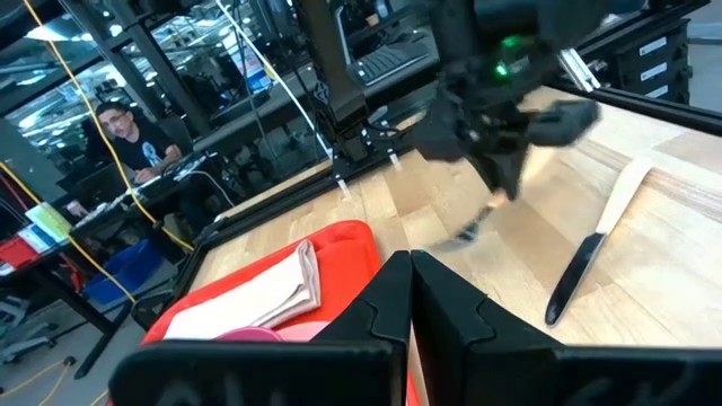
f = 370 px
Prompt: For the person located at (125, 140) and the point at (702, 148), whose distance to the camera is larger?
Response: the person located at (125, 140)

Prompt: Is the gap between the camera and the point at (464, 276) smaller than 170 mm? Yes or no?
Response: no

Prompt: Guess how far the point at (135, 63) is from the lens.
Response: 294.3 cm

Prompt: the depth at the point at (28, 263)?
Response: 189.6 cm

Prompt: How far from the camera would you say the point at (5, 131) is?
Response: 290.7 cm

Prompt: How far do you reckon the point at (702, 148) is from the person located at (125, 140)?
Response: 289.8 cm

